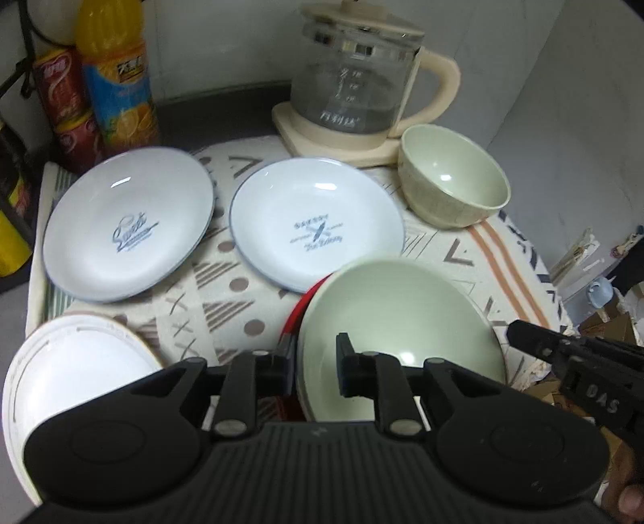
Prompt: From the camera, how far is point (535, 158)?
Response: It's roughly 28.4 inches from the lens.

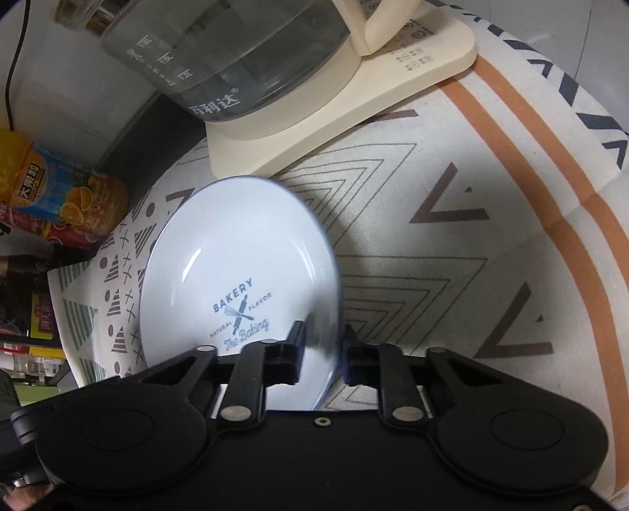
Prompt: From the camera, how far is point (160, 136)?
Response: It's roughly 11.2 inches from the lens.

